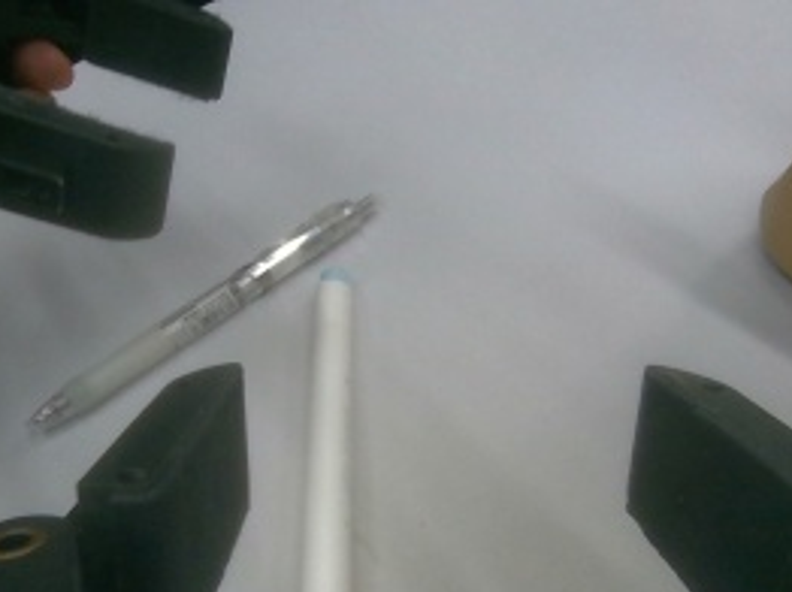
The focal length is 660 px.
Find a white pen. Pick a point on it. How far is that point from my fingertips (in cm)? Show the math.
Where the fingertips would meet: pixel (431, 401), depth ≈ 11.2 cm
White pen: pixel (334, 225), depth ≈ 25.1 cm
Forward = object depth − fingertip depth = 25.1 − 11.2 = 13.9 cm
Right of the fingertips ≈ -2.6 cm
Down from the fingertips ≈ -5.9 cm
Straight-line distance = √(forward² + right² + down²) = √(13.9² + (-2.6)² + (-5.9)²) = 15.3 cm
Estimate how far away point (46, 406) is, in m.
0.218
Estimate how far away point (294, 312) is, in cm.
23.6
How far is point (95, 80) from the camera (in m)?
0.360
